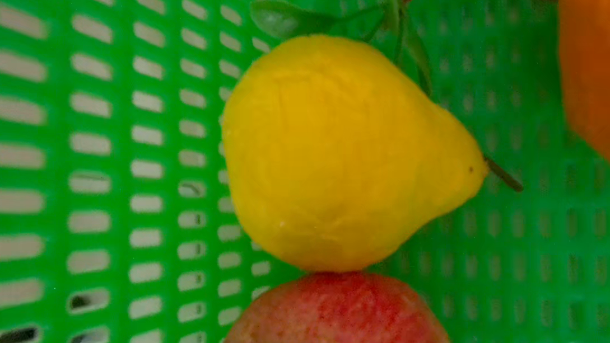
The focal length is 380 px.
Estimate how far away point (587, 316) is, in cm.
10.3
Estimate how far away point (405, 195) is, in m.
0.080
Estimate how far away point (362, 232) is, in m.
0.081
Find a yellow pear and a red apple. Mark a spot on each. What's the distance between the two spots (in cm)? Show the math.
Yellow pear: pixel (334, 153), depth ≈ 7.5 cm
Red apple: pixel (334, 339), depth ≈ 7.3 cm
Difference across the image ≈ 3.4 cm
Depth difference = 7.5 − 7.3 = 0.2 cm
Total distance = √(difference across the image² + depth difference²) = √(3.4² + 0.2²) = 3.4 cm
